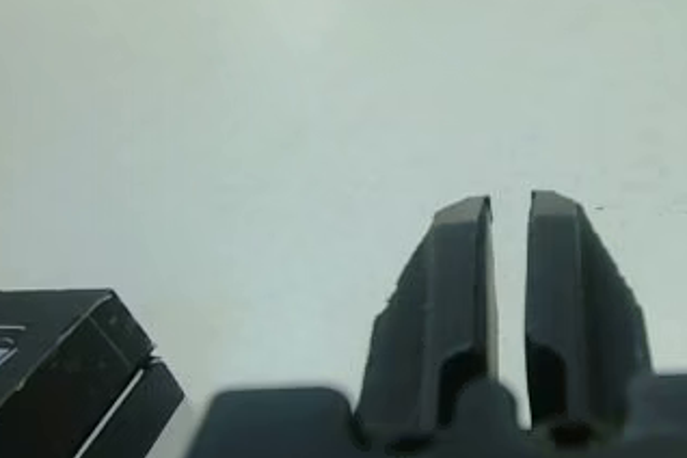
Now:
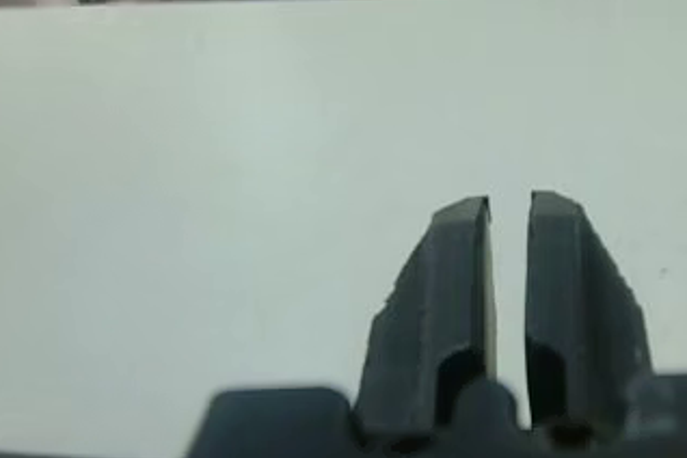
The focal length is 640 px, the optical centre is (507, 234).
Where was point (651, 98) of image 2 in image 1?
[638, 21]
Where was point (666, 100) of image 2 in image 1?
[653, 25]
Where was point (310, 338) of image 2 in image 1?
[266, 230]
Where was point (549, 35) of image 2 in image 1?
out of view
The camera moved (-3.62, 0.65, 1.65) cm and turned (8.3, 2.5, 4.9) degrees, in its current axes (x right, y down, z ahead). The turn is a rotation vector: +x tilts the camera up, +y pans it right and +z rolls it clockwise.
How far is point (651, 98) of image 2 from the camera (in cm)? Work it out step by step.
In image 1: (638, 21)
Lens distortion: small
With the camera's turn undone = (638, 21) rotated by (-8.3, -2.5, -4.9) degrees = (591, 112)
Parallax in x = 591 - 651 = -60 px
Pixels from centre = 591 - 507 = 84 px
Depth = (focal length * move right - pixels from centre * move ahead) / parallax = (640 * (-3.62) - 84 * 1.65) / (-60) = (-2316.8 - 138.6) / (-60) = -2455.4 / (-60) = 40.9 cm
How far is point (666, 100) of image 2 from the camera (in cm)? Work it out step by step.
In image 1: (653, 25)
Lens distortion: small
With the camera's turn undone = (653, 25) rotated by (-8.3, -2.5, -4.9) degrees = (605, 115)
Parallax in x = 605 - 666 = -61 px
Pixels from centre = 605 - 507 = 98 px
Depth = (focal length * move right - pixels from centre * move ahead) / parallax = (640 * (-3.62) - 98 * 1.65) / (-61) = (-2316.8 - 161.7) / (-61) = -2478.5 / (-61) = 40.6 cm
